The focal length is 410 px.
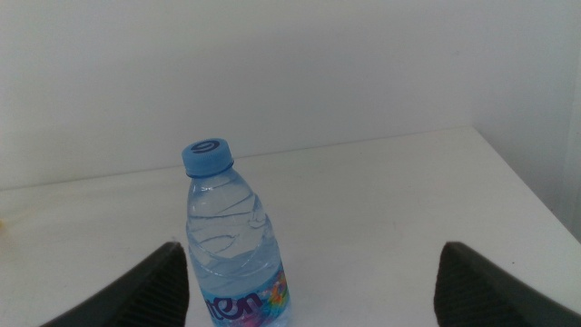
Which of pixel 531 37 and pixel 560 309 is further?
pixel 531 37

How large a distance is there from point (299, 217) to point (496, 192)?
22.9cm

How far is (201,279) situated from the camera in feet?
0.958

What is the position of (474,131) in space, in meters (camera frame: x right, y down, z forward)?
(0.282, -0.049, 0.634)

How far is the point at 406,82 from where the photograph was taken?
620mm

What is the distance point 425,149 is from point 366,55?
16.2cm

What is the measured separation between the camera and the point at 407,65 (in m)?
0.609

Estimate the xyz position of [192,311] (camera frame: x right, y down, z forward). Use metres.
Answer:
(-0.088, 0.133, 0.369)

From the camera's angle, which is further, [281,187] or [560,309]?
[281,187]

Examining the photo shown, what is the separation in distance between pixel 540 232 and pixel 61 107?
2.221ft

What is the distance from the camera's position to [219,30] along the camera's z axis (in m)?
0.594

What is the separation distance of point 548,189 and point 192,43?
0.626 meters

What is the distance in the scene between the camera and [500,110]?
25.01 inches

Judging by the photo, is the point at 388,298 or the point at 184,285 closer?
the point at 184,285

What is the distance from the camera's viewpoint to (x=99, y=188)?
65.6 centimetres

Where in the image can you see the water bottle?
(231, 241)

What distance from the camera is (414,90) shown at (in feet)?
2.054

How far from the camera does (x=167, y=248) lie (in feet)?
0.360
